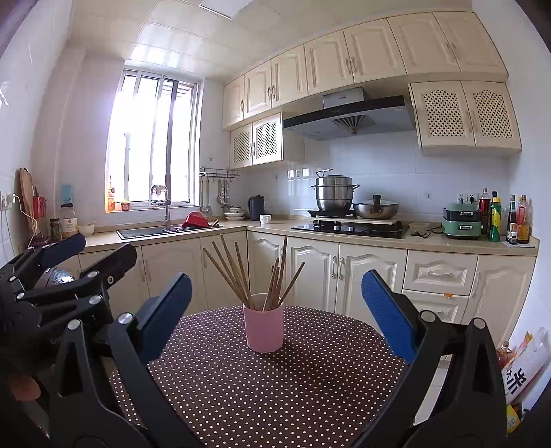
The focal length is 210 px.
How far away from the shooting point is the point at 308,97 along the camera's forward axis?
1380 mm

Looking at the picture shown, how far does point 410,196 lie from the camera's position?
1303 mm

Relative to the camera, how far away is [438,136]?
914 mm

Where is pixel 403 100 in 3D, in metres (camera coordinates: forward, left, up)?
(0.882, -0.687, 0.620)

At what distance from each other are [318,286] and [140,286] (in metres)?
1.080

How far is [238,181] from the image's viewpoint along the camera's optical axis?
2.179 m

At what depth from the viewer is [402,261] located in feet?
3.039

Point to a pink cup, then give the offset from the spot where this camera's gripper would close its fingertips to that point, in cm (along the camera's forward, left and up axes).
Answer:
(263, 327), offset (22.3, 2.5, -17.2)

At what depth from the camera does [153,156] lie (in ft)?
5.280

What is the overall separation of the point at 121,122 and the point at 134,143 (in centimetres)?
24.2

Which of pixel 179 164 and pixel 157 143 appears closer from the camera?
pixel 157 143

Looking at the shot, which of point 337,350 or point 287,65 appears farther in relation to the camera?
point 287,65

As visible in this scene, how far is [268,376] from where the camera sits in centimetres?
29.4

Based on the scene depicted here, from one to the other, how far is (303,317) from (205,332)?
0.812ft

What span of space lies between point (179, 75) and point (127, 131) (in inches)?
32.48

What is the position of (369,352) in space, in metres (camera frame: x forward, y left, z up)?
(0.329, -0.185, -0.275)

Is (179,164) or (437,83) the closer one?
(437,83)

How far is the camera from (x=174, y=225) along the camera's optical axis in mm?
1589
